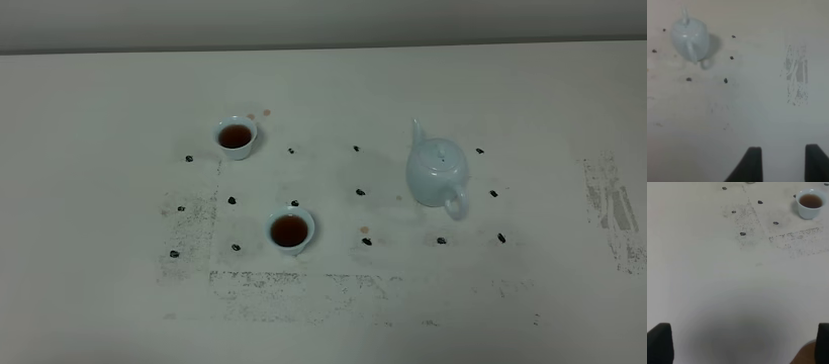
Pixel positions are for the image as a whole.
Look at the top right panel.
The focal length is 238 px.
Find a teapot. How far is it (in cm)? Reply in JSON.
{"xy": [689, 37], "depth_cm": 44.5}
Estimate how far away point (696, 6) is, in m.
0.618
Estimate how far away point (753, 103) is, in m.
0.439
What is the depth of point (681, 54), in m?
0.478
